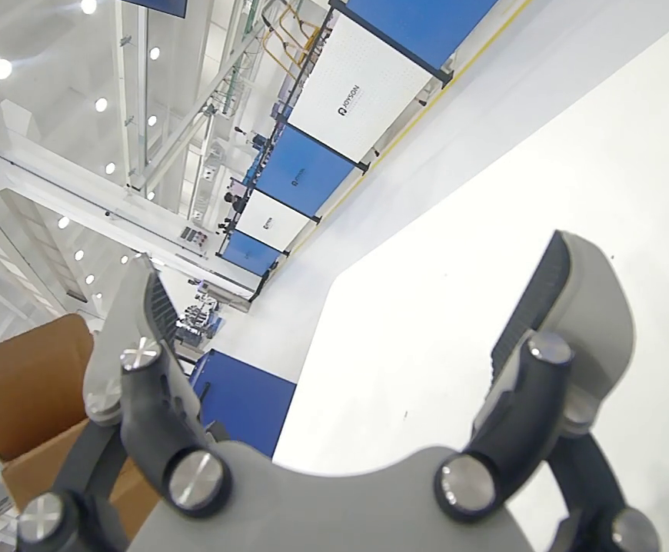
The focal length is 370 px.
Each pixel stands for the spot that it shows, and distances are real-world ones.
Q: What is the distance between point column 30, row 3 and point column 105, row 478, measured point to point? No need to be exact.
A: 512 centimetres
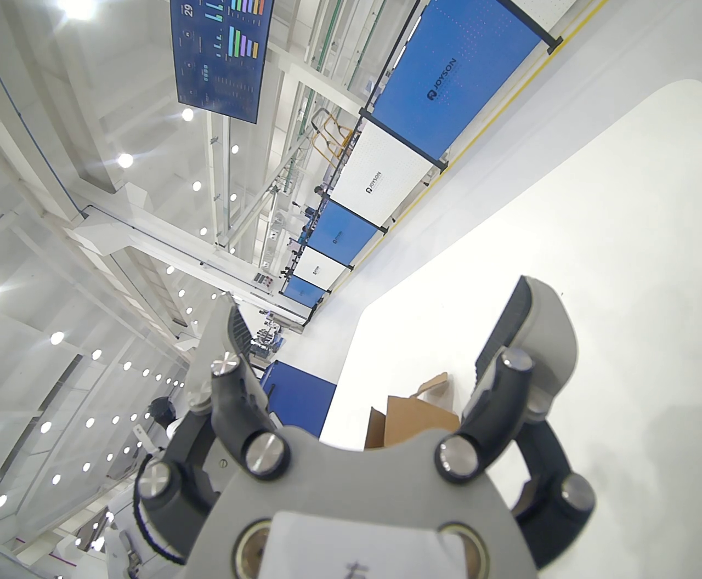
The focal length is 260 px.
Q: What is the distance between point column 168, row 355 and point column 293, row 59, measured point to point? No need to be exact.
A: 680 centimetres
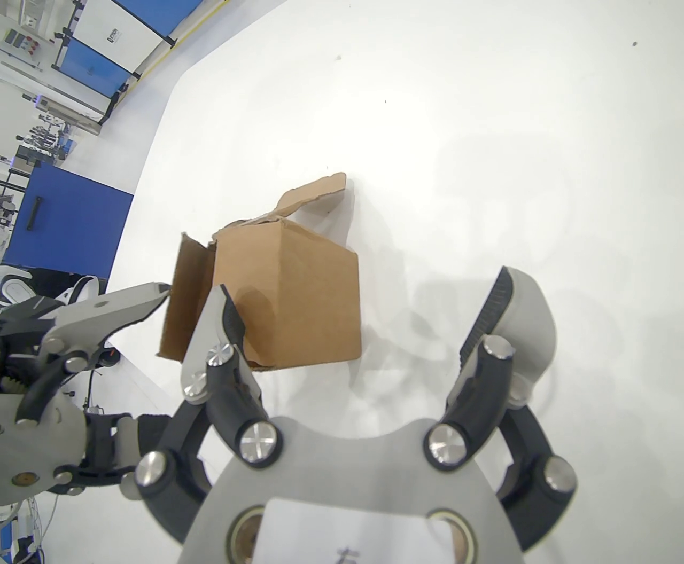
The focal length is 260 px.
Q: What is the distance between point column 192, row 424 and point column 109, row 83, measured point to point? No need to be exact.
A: 604 centimetres
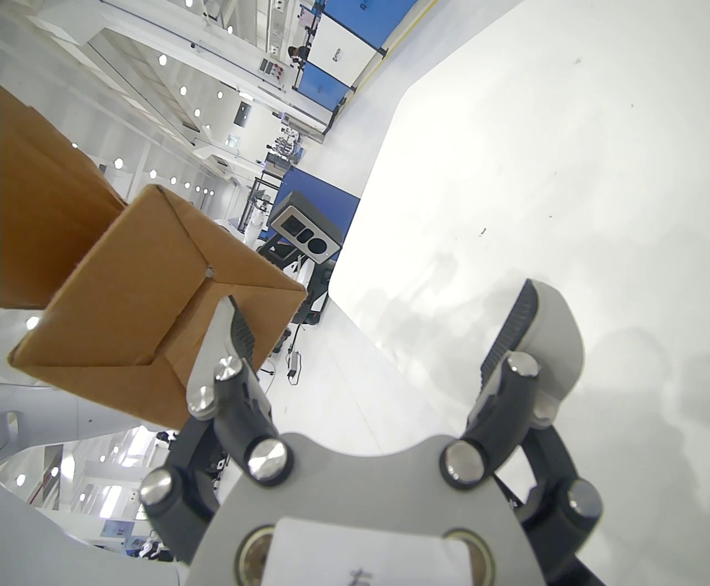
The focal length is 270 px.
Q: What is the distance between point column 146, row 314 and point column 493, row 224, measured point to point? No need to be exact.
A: 33 centimetres
